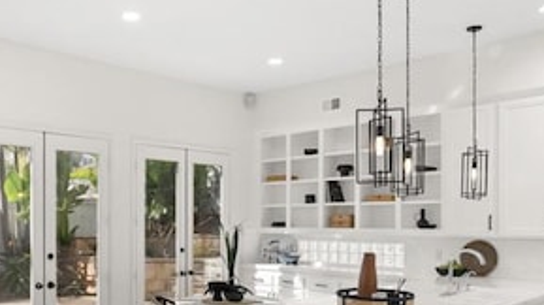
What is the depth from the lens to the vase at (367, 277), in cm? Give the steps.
Edge pixels: (367, 251), (367, 298)
Actual span across the view ~ 25.2 cm
Apparent span = 298 - 251 = 47 px
Focal length ~ 570 px
Depth = focal length * actual span / apparent span = 570 * 25.2 / 47 = 305.6 cm
